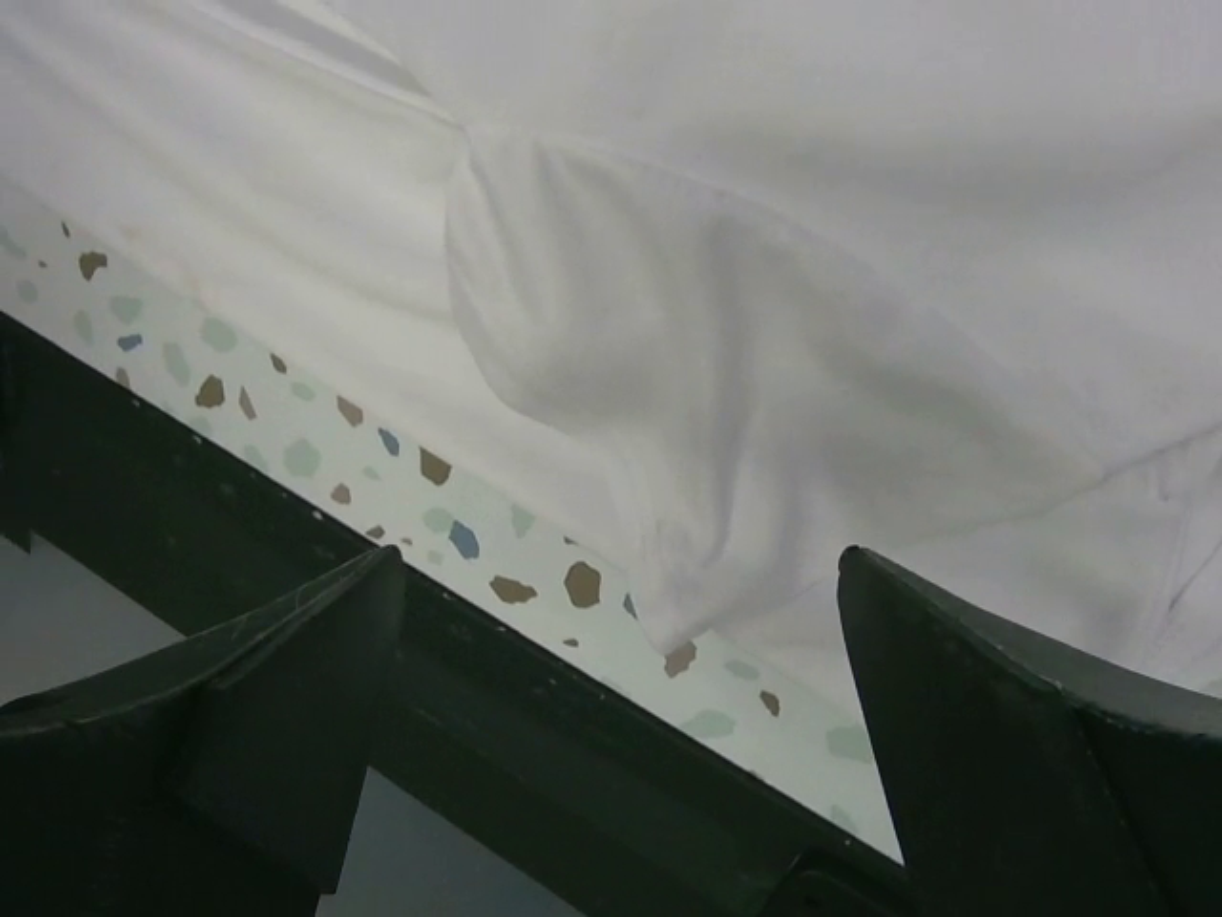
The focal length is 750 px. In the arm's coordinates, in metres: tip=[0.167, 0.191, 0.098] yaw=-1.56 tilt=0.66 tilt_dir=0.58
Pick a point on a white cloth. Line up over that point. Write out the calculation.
White cloth: pixel (821, 276)
Where the gripper would land: (735, 439)
Offset right in the picture ≈ 0.022 m
Offset up in the picture ≈ 0.049 m
Picture right, in the arm's axes = (cos(yaw), sin(yaw)) = (cos(-1.56), sin(-1.56)) = (0.011, -1.000)
Picture up, in the arm's axes = (-sin(yaw), cos(yaw)) = (1.000, 0.011)
Move = offset right × picture right + offset up × picture up = 0.022 × (0.011, -1.000) + 0.049 × (1.000, 0.011) = (0.049, -0.021) m
Goal = tip + move = (0.167, 0.191) + (0.049, -0.021) = (0.216, 0.170) m
Length of the move = √(0.049² + (-0.021)²) = 0.053 m
Lined up before the move (within 0.02 m)? 0.053 ≥ 0.02, so no
